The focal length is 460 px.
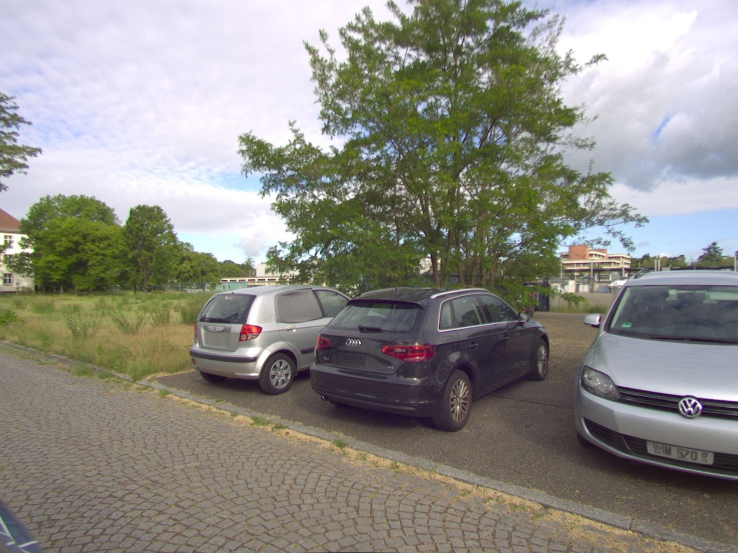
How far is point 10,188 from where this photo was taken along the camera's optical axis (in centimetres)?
5200

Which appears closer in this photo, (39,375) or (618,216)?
(39,375)

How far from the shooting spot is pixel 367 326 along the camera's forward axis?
4.82 metres

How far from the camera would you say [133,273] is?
5450 cm

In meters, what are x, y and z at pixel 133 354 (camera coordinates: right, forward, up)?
(-4.59, 8.81, -1.48)

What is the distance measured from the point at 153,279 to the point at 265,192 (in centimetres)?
5152

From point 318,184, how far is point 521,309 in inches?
243

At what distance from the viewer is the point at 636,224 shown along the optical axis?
14409mm

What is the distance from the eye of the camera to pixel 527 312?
20.1ft

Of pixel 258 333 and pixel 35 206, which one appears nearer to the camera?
pixel 258 333

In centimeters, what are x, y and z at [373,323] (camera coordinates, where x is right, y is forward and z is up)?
(4, 470, -47)

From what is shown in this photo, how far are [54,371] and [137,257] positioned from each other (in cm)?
5699

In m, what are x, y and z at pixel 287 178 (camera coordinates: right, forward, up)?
(-1.89, 10.56, 2.21)

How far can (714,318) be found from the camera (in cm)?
563

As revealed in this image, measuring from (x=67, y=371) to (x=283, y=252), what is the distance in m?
5.34

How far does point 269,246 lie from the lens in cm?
1164

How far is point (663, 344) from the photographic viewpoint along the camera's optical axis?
383 cm

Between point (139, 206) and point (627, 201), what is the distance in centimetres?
5541

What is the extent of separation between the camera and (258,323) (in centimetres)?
624

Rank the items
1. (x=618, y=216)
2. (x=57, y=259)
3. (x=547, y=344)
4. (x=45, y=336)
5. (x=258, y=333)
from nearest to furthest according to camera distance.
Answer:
(x=258, y=333) → (x=547, y=344) → (x=45, y=336) → (x=618, y=216) → (x=57, y=259)

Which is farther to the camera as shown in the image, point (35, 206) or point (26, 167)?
point (35, 206)

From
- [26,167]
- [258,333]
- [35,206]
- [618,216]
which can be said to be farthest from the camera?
[35,206]

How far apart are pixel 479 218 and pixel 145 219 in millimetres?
53616
